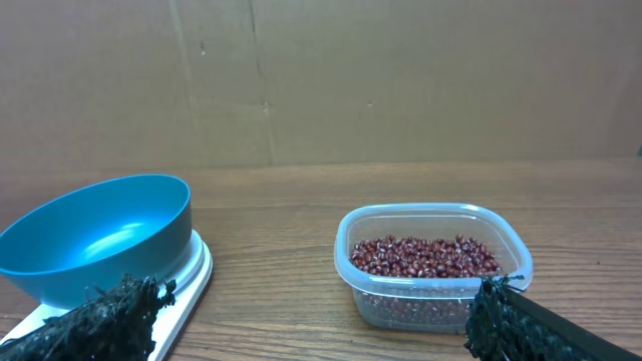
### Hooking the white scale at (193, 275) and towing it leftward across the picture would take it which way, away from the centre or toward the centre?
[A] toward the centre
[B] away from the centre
[B] away from the centre

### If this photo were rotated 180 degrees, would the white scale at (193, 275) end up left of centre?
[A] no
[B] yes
[A] no

